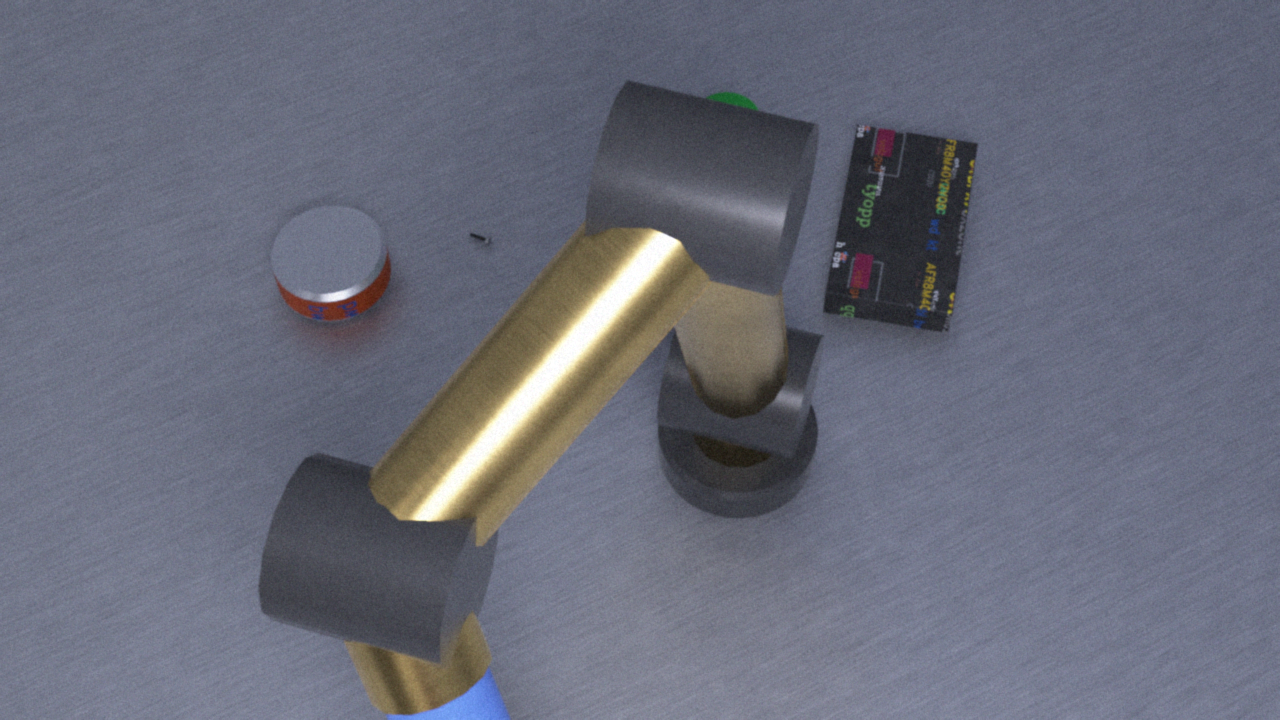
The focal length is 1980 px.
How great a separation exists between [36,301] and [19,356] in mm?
48

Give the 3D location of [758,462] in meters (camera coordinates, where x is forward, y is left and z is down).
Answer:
(1.355, -0.081, 0.070)

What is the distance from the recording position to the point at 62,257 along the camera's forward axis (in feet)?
4.89

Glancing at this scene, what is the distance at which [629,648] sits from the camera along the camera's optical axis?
1325 mm

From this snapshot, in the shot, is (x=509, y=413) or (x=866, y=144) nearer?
(x=509, y=413)

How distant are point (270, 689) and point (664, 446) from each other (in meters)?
0.31

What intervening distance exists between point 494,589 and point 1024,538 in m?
0.37

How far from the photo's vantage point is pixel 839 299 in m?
1.44

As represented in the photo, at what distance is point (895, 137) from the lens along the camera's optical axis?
4.944 ft

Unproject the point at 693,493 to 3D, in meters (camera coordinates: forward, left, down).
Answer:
(1.359, -0.037, 0.092)

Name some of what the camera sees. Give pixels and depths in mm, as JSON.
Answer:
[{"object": "box", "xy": [901, 229], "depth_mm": 1463}]

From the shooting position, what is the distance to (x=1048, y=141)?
1.54m

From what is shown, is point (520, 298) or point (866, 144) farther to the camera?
point (866, 144)

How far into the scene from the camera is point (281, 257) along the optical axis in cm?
144.8

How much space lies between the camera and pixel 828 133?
1545 mm

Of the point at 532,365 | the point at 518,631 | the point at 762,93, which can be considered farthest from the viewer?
the point at 762,93

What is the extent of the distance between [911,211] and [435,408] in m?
0.62

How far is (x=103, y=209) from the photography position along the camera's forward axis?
1.51m
